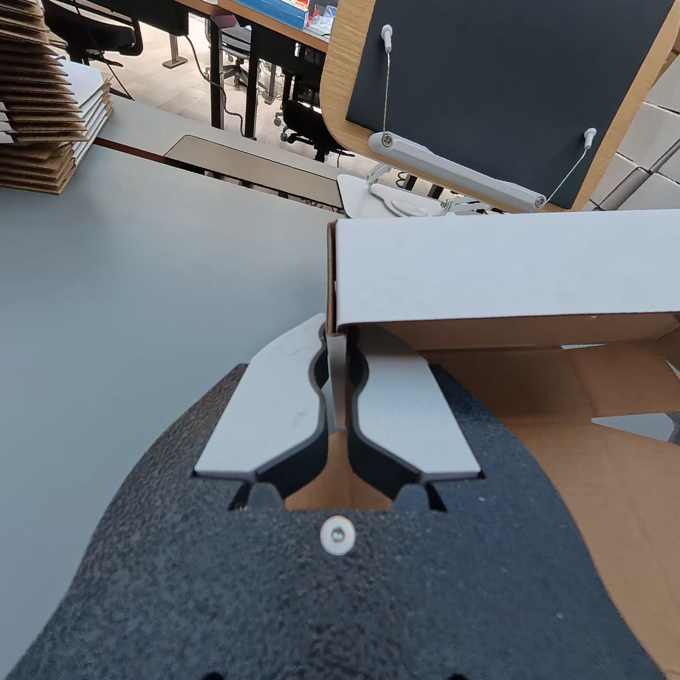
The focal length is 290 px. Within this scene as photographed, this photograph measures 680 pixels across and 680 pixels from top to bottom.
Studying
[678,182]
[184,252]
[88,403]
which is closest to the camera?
[88,403]

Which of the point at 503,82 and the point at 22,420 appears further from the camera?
the point at 503,82

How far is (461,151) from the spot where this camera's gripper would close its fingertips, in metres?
0.286

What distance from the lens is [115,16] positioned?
154.3 cm

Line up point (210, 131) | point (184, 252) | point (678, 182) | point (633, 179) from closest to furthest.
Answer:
1. point (184, 252)
2. point (678, 182)
3. point (633, 179)
4. point (210, 131)

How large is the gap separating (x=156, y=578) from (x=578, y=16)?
502 millimetres

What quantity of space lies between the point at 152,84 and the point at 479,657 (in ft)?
12.514

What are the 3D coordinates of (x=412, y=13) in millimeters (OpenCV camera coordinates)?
(67, -305, 266)

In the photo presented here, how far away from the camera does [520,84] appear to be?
0.295m

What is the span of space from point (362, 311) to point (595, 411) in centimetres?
19.1

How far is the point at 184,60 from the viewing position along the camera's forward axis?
3.226 meters

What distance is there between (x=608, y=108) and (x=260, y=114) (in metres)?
3.435

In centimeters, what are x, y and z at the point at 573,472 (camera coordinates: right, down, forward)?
(13.4, 7.6, 16.3)

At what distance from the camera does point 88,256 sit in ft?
0.708

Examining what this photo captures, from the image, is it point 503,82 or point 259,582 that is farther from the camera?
point 503,82

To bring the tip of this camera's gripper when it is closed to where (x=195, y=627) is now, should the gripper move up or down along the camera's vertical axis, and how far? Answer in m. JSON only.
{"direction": "down", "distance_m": 0.051}

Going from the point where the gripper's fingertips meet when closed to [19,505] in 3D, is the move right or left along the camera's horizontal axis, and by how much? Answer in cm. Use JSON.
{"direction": "left", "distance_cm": 13.5}

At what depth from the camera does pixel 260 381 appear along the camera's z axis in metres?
0.086

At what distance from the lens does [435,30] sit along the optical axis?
0.272 meters

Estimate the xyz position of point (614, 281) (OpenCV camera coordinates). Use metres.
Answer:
(0.085, -0.018, 0.088)

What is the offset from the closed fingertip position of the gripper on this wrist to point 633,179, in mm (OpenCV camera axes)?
(382, -198, 228)

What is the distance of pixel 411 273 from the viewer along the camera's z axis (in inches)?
3.61

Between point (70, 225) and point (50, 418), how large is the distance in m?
0.173

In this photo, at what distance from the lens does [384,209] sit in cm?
43.8

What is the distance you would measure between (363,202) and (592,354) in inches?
13.85

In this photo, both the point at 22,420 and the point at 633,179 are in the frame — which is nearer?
the point at 22,420

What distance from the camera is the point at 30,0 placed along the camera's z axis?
0.585 feet
